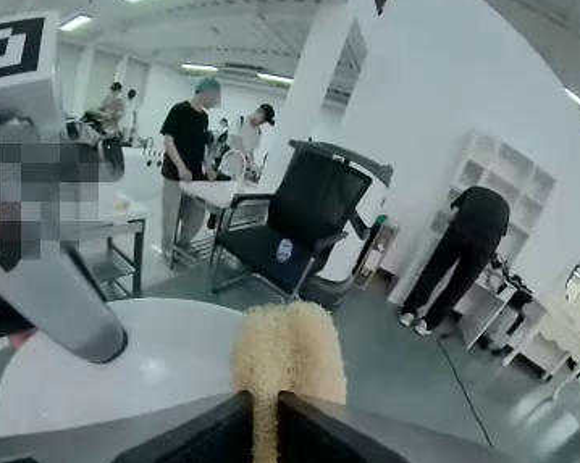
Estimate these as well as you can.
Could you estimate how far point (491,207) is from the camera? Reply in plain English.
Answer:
Depth: 1.51 m.
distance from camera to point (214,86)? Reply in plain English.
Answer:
It's roughly 1.56 m from the lens.
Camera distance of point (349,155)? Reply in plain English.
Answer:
I'd estimate 1.46 m.
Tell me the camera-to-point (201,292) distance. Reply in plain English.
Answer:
I'd say 1.47 m.
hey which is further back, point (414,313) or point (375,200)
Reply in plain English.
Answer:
Point (414,313) is further away.
